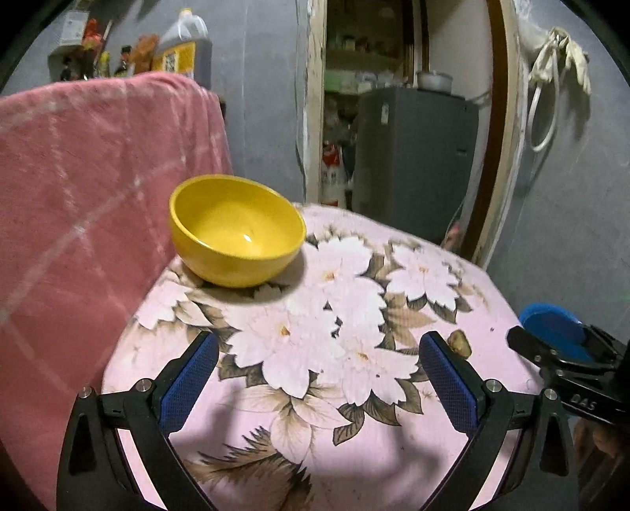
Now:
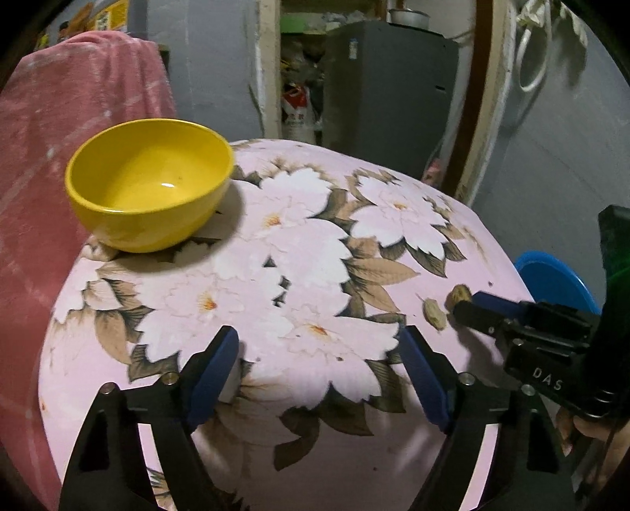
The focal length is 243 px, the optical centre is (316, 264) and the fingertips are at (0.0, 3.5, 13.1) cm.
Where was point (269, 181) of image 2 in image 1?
[324, 244]
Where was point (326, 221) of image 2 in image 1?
[368, 278]
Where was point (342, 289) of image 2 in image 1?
[379, 329]
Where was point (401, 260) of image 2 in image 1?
[423, 311]
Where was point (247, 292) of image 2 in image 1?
[312, 326]
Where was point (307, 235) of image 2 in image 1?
[355, 288]
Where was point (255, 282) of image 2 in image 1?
[317, 319]
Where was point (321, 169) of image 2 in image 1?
[364, 237]
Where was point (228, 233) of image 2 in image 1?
[296, 281]
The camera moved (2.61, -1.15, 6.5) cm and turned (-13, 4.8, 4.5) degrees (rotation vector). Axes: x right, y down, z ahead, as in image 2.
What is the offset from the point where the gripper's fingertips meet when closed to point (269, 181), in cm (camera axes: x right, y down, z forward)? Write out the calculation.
Same point in image 1: (324, 244)
Lens distortion: too large to triangulate
Depth by eye ≈ 22.1 cm
Right of the camera ≈ -4.6 cm
Down from the camera ≈ -8.1 cm
From the fingertips = (right, down, depth) - fingertips = (-4.6, -8.1, 22.1) - (0.0, 3.5, 13.1) = (-4.6, -11.6, 9.0) cm
Is that point where the fingertips would close? no
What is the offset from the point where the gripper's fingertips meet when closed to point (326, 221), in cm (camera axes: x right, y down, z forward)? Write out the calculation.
Same point in image 1: (368, 278)
Lens distortion: too large to triangulate
Depth by eye ≈ 20.1 cm
Right of the camera = (x - centre x) * depth / focal length = (326 - 316) * 20.1 / 243 = 0.8 cm
Down from the camera = (y - centre y) * depth / focal length = (221 - 264) * 20.1 / 243 = -3.6 cm
From the fingertips = (right, down, depth) - fingertips = (0.8, -3.6, 20.1) - (0.0, 3.5, 13.1) = (0.8, -7.1, 7.0) cm
Is that point where the fingertips would close? no
